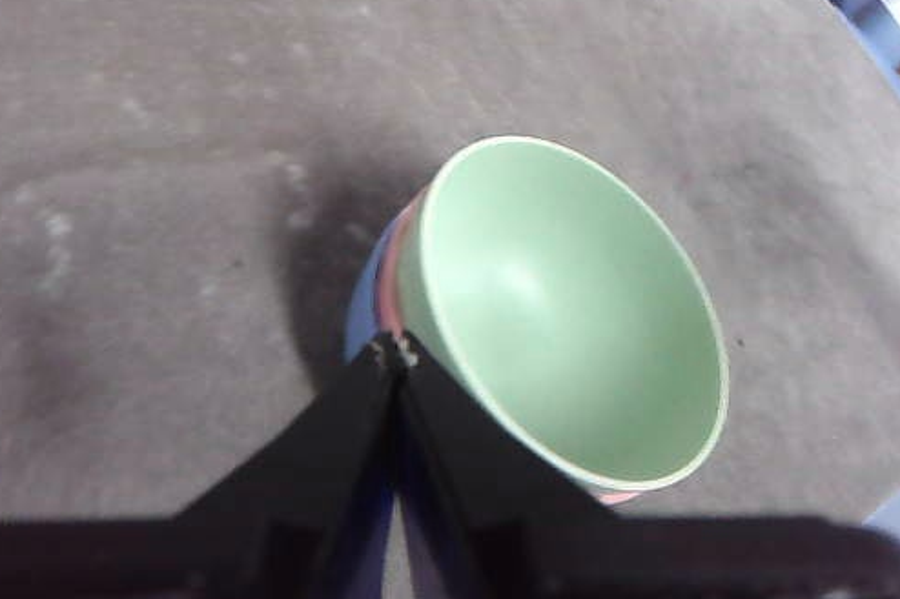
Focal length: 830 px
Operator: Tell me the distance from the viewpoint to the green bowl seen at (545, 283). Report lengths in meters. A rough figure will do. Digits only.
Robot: 0.41
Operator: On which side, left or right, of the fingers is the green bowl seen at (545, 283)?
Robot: right
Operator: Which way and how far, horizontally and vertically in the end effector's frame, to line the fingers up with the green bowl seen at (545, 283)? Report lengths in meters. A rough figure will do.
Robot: right 0.08; down 0.12
